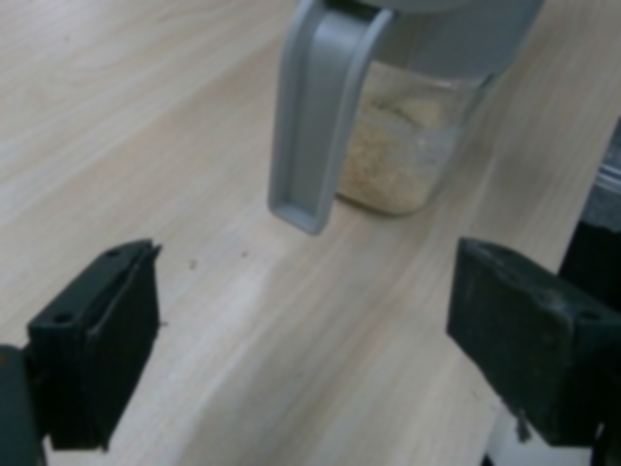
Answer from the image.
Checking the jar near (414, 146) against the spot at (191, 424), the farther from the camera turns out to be the jar near (414, 146).
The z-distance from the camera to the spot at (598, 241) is 0.327 m.
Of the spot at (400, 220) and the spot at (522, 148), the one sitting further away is the spot at (522, 148).
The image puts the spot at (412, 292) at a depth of 0.166 m.
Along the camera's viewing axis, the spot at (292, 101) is 0.119 m out.
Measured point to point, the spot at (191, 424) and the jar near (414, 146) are 0.120 m apart.
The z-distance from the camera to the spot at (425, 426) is 0.138 m.
